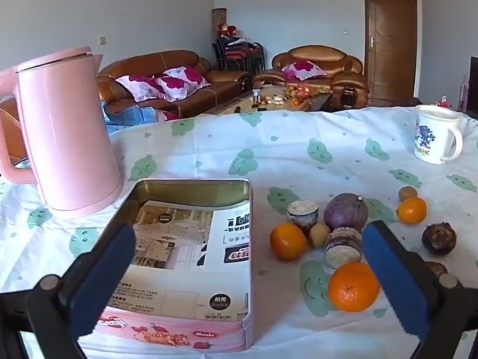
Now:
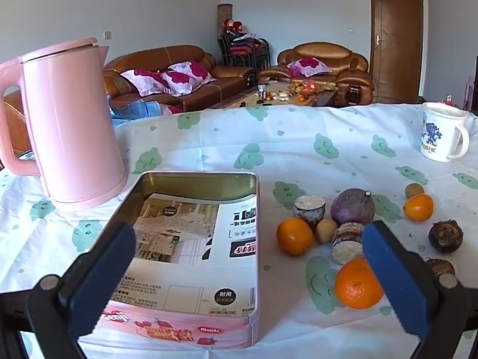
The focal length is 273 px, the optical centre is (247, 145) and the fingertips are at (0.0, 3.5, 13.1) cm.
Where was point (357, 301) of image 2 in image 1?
[350, 304]
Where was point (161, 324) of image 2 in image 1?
[157, 329]
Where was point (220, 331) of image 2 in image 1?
[215, 335]
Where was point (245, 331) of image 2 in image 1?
[239, 335]
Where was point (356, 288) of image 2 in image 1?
[348, 291]
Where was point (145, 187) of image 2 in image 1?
[140, 194]
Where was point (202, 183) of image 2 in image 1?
[196, 190]
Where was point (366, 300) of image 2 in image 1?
[359, 303]
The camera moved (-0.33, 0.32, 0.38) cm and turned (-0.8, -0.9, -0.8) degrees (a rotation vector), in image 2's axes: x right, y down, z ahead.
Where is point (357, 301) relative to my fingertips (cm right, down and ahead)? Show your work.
Same point in image 1: (350, 304)
Lens distortion: too large to triangulate
Depth ≈ 18.1 cm
Right of the camera ≈ 8.9 cm
Down from the camera ≈ 12.5 cm
From the fingertips = (right, down, depth) - fingertips = (8.9, 12.5, 18.1) - (0.0, 3.5, 13.1) = (8.9, 9.0, 5.0) cm
Between the fingers? no
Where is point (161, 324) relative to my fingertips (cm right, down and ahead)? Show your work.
Same point in image 1: (157, 329)
Lens distortion: too large to triangulate
Depth ≈ 15.6 cm
Right of the camera ≈ -6.1 cm
Down from the camera ≈ 12.7 cm
From the fingertips = (right, down, depth) - fingertips = (-6.1, 12.7, 15.6) - (0.0, 3.5, 13.1) = (-6.1, 9.2, 2.5) cm
Between the fingers? no
